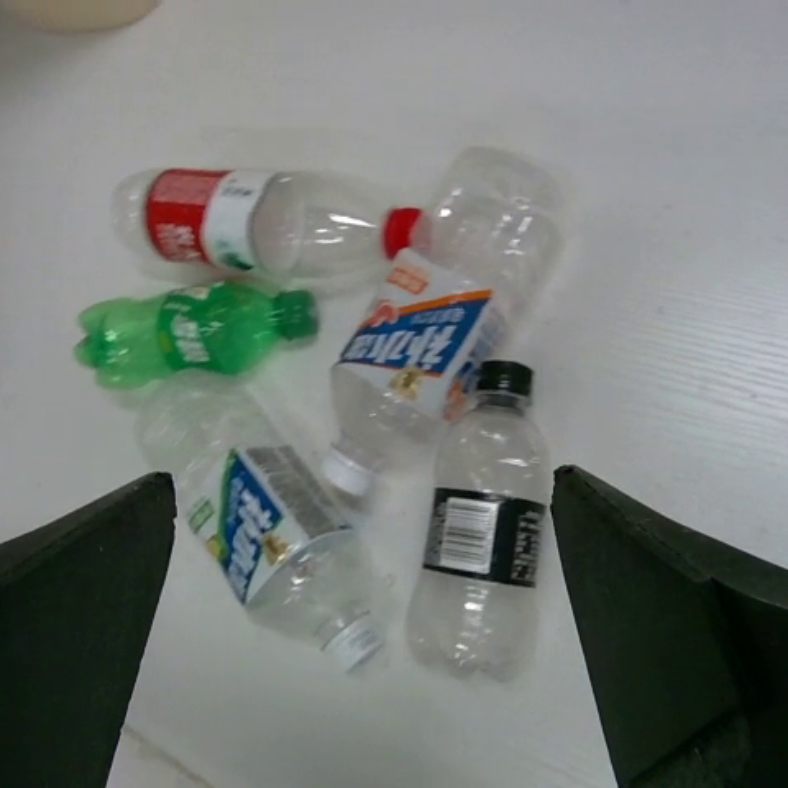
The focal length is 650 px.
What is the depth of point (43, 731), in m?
0.09
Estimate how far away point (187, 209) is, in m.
0.41
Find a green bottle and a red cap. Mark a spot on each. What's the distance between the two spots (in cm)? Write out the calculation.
Green bottle: at (220, 327), depth: about 40.3 cm
Red cap: at (399, 225), depth: about 36.7 cm
Gap in the image plane: about 12.3 cm
Depth gap = 40.3 - 36.7 = 3.6 cm
Distance = sqrt(gap in the image plane^2 + depth gap^2) = sqrt(12.3^2 + 3.6^2) = 12.8 cm
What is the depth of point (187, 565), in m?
0.43
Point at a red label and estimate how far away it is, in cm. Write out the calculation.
Location: (179, 192)
Opposite edges: (172, 260), (190, 170)
Size in pixels = sqrt((190 - 172)^2 + (260 - 170)^2) = 92 px
True size: about 6.0 cm
Distance from the camera = focal length * true size / size in pixels = 650 * 6.0 / 92 = 42.4 cm
